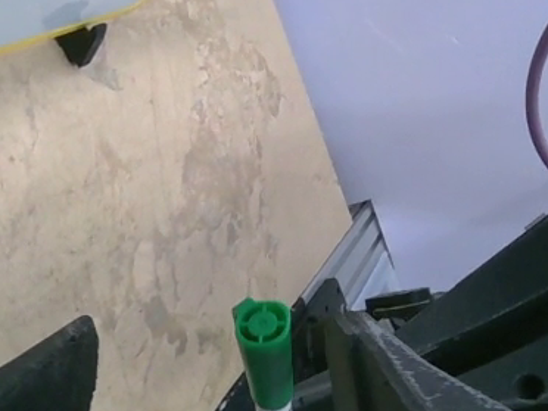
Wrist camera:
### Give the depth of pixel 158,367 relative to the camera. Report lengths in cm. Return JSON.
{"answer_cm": 40.9}

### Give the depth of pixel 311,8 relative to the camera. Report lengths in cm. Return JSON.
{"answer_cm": 77.4}

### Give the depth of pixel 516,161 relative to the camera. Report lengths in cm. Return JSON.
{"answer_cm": 74.9}

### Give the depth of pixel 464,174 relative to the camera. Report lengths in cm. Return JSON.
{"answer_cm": 77.6}

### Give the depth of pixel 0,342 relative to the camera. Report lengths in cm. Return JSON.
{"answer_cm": 31.1}

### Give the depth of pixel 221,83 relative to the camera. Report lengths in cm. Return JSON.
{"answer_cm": 57.9}

